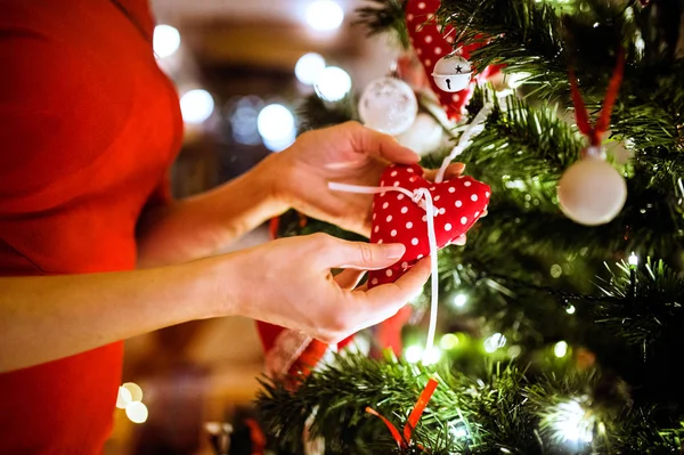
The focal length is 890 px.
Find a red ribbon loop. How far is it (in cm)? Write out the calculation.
Position in the image: (605, 106)
Endpoints: (585, 133), (620, 48)
Size in the image = sqrt((620 - 585)**2 + (133 - 48)**2) = 92 px
Actual size ~ 6.6 cm
Distance = focal length * actual size / size in the image = 890 * 6.6 / 92 = 63.8 cm
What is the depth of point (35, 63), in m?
0.721
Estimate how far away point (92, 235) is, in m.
0.795
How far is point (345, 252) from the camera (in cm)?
70.2
